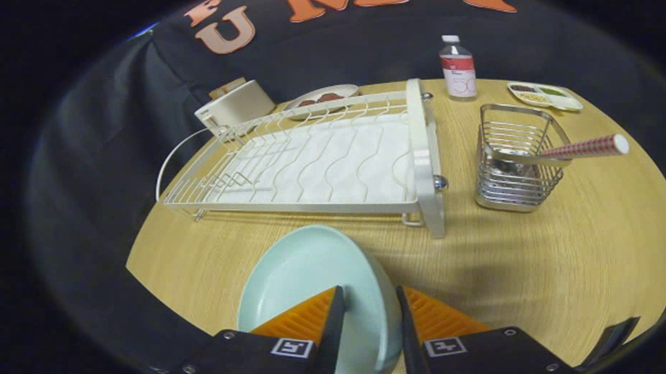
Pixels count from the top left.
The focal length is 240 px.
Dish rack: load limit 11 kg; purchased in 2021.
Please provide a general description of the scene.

A gripper with orange fingertips is positioned over a plate at the front of a wooden table. Behind it stands a wire dish rack, with a metal basket and a bottle to its right and a toaster-like object and a plate of food further back. Dark fabric bearing large orange letters hangs behind the table.

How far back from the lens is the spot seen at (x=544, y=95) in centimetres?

~28.3 centimeters

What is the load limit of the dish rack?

11 kg

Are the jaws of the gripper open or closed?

The jaws of the gripper are open.

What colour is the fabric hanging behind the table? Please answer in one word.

Black

